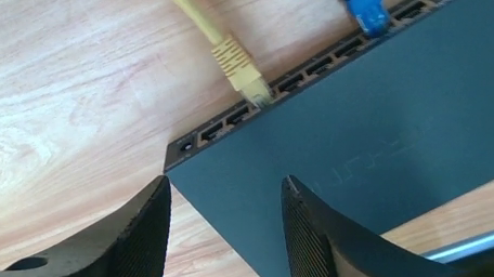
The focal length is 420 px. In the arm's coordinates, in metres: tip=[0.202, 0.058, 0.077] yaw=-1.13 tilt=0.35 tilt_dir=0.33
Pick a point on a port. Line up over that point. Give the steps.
Port: pixel (288, 86)
Where the gripper would land: (222, 115)
Offset right in the picture ≈ 0.031 m
Offset up in the picture ≈ 0.013 m
Picture right, in the arm's axes = (cos(yaw), sin(yaw)) = (cos(-1.13), sin(-1.13)) = (0.427, -0.904)
Picture up, in the arm's axes = (-sin(yaw), cos(yaw)) = (0.904, 0.427)
Move = offset right × picture right + offset up × picture up = 0.031 × (0.427, -0.904) + 0.013 × (0.904, 0.427) = (0.025, -0.022) m
New position = tip + move = (0.202, 0.058) + (0.025, -0.022) = (0.227, 0.036) m
Length of the move = √(0.025² + (-0.022)²) = 0.033 m
Lined up before moving (within 0.02 m)? 0.033 ≥ 0.02, so no
